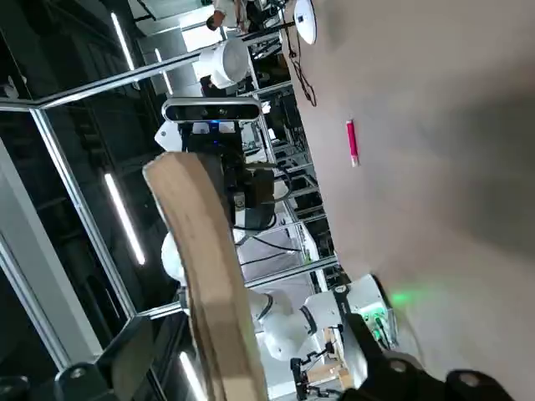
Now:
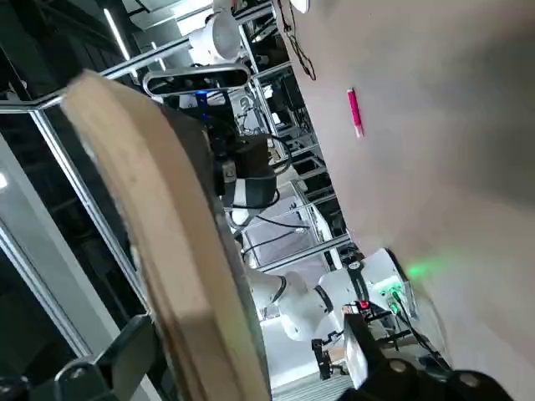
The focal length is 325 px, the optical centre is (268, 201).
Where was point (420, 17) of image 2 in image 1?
[420, 69]
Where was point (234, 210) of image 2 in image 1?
[233, 232]
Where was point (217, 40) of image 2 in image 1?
[226, 64]
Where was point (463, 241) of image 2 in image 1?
[446, 276]
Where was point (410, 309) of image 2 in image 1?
[391, 336]
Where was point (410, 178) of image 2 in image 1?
[401, 211]
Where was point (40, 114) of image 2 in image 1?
[41, 113]
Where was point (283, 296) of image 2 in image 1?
[269, 315]
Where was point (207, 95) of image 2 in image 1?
[220, 124]
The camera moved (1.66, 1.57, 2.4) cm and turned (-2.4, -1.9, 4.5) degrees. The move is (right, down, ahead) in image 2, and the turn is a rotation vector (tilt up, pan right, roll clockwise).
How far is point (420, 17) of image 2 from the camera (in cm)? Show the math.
Match in image 1: (420, 69)
Lens distortion: small
Without the rotation = (420, 69) rotated by (2.4, 1.9, -4.5) degrees = (425, 38)
Parallax in y = 38 - 17 = 21 px
Pixels from centre = 38 - 201 = -163 px
Depth = (focal length * move down - pixels from centre * move ahead) / parallax = (325 * 1.57 - (-163) * 2.4) / 21 = (510.25 - (-391.2)) / 21 = 901.45 / 21 = 42.9 cm
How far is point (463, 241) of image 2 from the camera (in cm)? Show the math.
Match in image 1: (446, 276)
Lens distortion: small
Without the rotation = (446, 276) rotated by (2.4, 1.9, -4.5) degrees = (464, 248)
Parallax in y = 248 - 241 = 7 px, too small to triangulate
Estimated depth ≈ 52.8 cm
